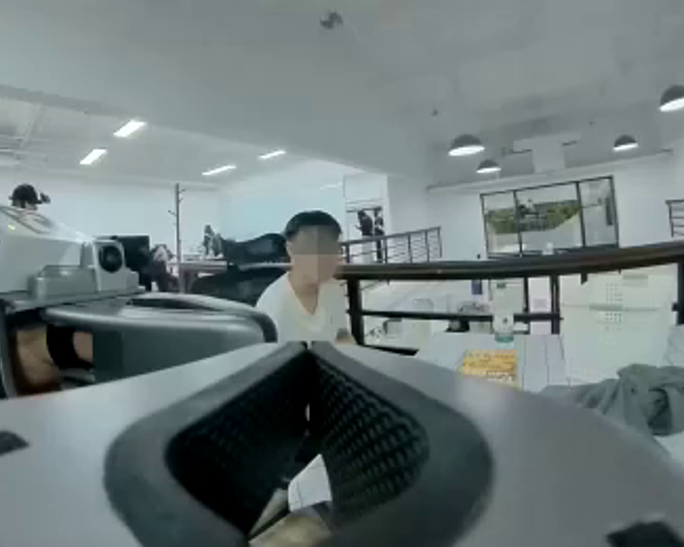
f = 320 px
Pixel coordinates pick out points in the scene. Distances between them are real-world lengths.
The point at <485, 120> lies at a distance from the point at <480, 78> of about 5.1 feet.
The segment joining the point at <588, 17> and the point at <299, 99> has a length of 13.2 feet.
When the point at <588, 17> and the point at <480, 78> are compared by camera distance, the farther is the point at <480, 78>.
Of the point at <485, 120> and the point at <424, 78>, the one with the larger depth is the point at <485, 120>.
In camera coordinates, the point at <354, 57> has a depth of 12.0 feet.
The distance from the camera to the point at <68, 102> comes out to 5.2 feet.
